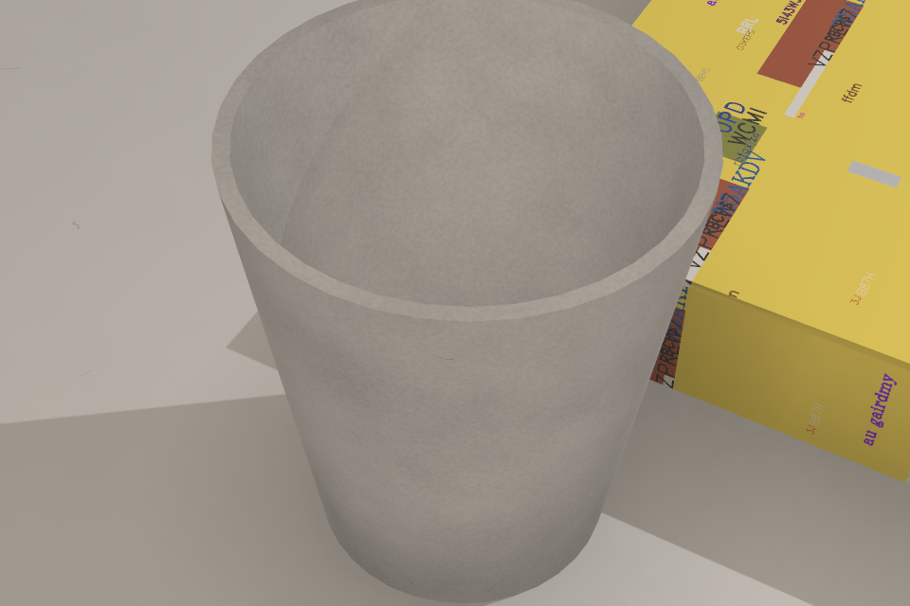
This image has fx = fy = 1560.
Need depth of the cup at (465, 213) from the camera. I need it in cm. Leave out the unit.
31.4
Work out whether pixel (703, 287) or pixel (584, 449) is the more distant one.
pixel (703, 287)
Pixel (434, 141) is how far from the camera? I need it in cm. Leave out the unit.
30.3
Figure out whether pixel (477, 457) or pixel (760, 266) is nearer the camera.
pixel (477, 457)
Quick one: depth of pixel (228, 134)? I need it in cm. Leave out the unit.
25.7
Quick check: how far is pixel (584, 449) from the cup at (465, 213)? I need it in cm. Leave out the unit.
6.5
